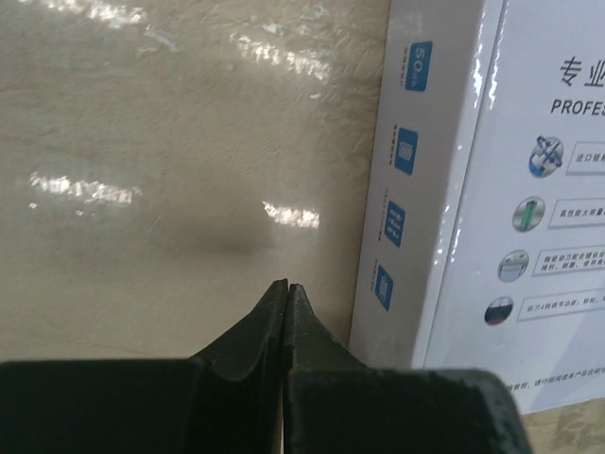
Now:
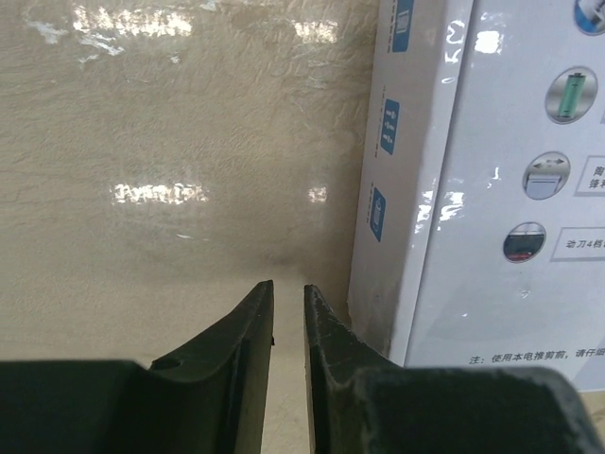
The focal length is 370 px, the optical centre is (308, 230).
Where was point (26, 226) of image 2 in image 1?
[35, 201]
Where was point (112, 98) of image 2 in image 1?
[161, 91]
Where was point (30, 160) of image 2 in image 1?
[59, 135]
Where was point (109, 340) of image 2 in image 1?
[93, 331]
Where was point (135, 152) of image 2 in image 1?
[170, 145]
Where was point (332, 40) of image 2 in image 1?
[366, 78]
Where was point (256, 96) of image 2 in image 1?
[293, 113]
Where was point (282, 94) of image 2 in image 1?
[315, 115]
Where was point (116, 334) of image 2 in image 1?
[103, 325]
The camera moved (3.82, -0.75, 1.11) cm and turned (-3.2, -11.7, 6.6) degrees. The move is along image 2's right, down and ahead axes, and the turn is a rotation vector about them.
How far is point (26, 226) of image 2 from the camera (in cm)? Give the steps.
Match in image 1: (35, 201)
Lens distortion: small
With the camera's turn undone = (35, 201) rotated by (3.2, 11.7, -6.6) degrees = (134, 209)
Parallax in x = 134 - 26 = 108 px
Pixels from centre = 134 - 308 = -174 px
Depth = (focal length × move right - pixels from centre × move ahead) / parallax = (370 × 3.82 - (-174) × 1.11) / 108 = (1413.4 - (-193.14)) / 108 = 1606.54 / 108 = 14.9 cm
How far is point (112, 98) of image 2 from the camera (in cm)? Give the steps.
Match in image 1: (161, 91)
Lens distortion: small
With the camera's turn undone = (161, 91) rotated by (3.2, 11.7, -6.6) degrees = (226, 89)
Parallax in x = 226 - 112 = 114 px
Pixels from centre = 226 - 308 = -82 px
Depth = (focal length × move right - pixels from centre × move ahead) / parallax = (370 × 3.82 - (-82) × 1.11) / 114 = (1413.4 - (-91.02)) / 114 = 1504.42 / 114 = 13.2 cm
